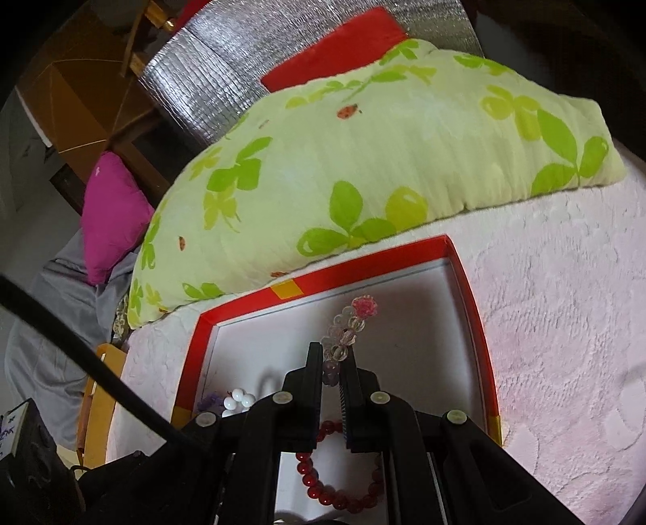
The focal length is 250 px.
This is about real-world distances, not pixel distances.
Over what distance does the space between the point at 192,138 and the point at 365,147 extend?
2.870ft

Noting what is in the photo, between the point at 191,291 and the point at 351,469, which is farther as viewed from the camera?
the point at 191,291

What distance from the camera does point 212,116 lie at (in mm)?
646

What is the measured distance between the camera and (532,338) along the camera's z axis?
0.370 ft

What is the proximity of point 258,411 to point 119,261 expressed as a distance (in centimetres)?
83.9

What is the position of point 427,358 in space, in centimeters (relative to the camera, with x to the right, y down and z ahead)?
(6.2, 4.6, 14.0)

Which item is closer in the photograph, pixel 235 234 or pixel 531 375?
pixel 531 375

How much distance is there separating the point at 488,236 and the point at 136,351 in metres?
0.625

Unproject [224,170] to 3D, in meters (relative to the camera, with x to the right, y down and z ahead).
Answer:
(-0.127, -0.141, 0.267)

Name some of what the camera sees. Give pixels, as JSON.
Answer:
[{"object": "red bracelet", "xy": [334, 496]}, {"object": "pink flower bead", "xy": [365, 306]}]

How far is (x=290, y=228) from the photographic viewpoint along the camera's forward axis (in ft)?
0.725

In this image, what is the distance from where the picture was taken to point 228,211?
247 millimetres

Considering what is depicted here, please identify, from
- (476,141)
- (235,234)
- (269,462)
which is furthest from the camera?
(235,234)

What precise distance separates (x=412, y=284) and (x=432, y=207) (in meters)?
0.067

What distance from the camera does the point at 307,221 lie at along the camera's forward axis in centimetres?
21.2

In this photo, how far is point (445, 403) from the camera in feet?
0.389

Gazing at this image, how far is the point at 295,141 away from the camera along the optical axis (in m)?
0.207

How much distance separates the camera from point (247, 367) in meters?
0.211
